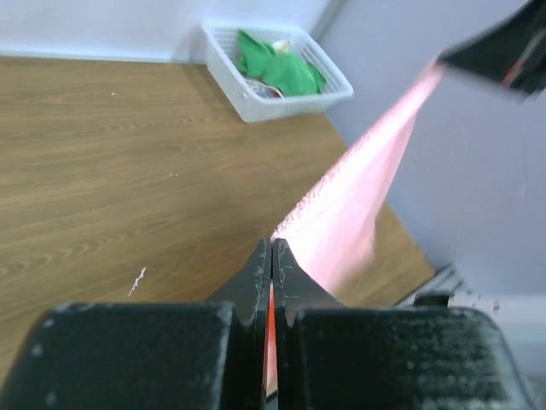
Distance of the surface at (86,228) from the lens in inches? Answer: About 19.2 in
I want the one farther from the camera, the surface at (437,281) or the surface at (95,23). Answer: The surface at (437,281)
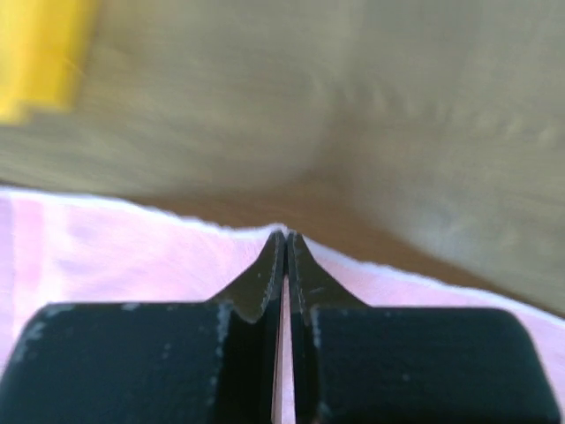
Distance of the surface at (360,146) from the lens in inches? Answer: About 10.4 in
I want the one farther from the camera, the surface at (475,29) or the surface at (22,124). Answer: The surface at (22,124)
